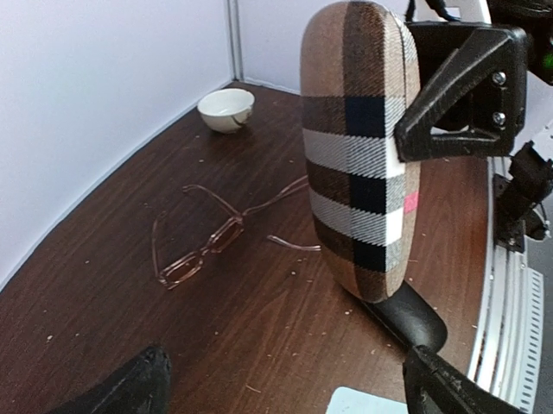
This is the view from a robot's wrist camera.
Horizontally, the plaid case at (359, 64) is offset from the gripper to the right.
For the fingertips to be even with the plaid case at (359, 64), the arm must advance 4.9 centimeters.
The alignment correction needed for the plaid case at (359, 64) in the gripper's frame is 2.7 centimeters right and 9.9 centimeters up.
